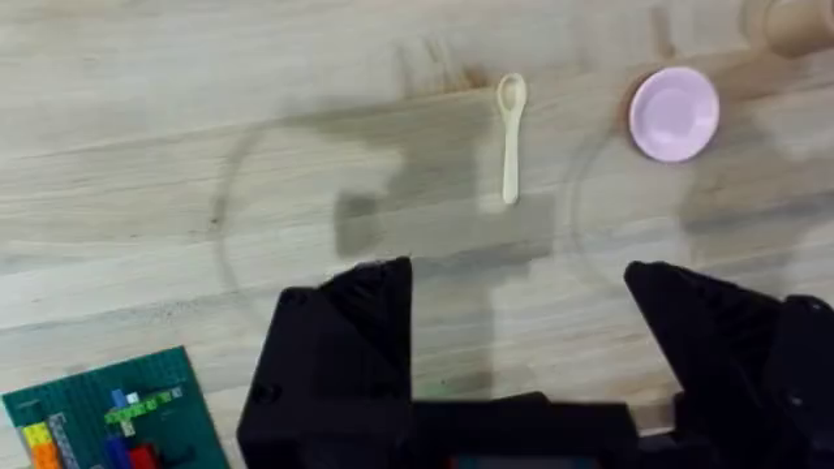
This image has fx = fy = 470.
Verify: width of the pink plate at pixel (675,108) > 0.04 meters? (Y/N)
Y.

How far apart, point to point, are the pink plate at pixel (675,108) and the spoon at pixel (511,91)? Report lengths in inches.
5.7 inches.

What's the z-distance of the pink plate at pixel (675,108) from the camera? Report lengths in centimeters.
40.8 centimeters.

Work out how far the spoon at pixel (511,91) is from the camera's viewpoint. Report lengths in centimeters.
39.8 centimeters.

